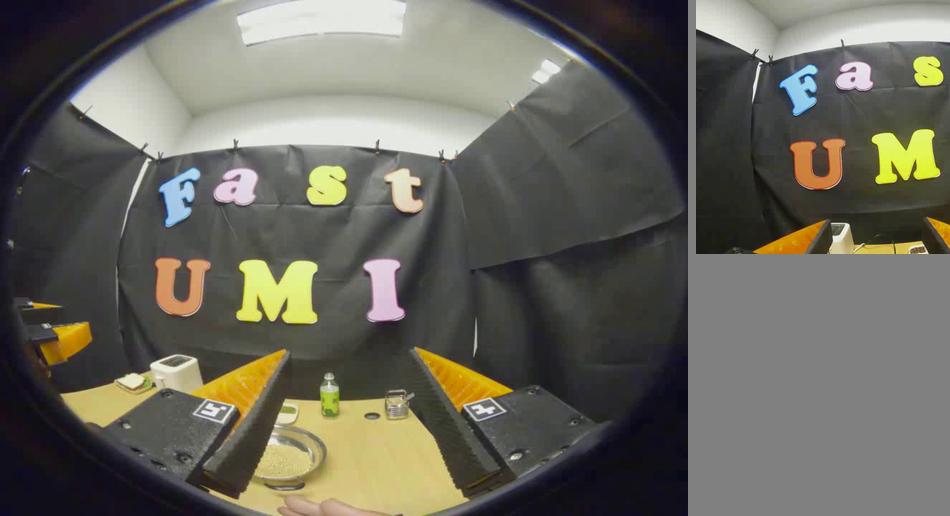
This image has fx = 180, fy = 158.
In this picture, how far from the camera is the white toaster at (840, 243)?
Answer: 20.3 in from the camera.
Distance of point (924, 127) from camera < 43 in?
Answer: yes
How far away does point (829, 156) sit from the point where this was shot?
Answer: That's 37.4 in.
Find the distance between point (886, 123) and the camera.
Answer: 36.0 in or so.
